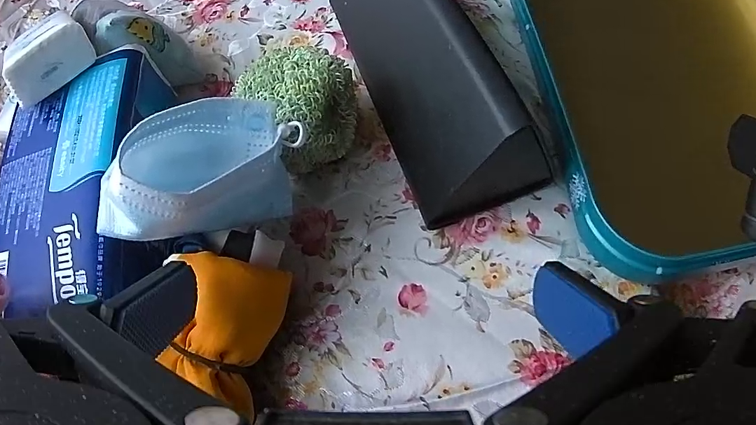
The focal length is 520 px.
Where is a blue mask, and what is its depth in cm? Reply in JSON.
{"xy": [196, 172], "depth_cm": 18.5}
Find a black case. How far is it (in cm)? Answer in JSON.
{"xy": [434, 81], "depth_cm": 21.7}
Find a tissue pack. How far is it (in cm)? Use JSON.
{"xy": [63, 179], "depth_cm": 21.2}
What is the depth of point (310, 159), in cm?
22.9
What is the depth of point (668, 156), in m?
0.24
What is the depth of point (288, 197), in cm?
21.5
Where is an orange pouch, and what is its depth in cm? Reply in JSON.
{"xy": [231, 319], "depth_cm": 18.1}
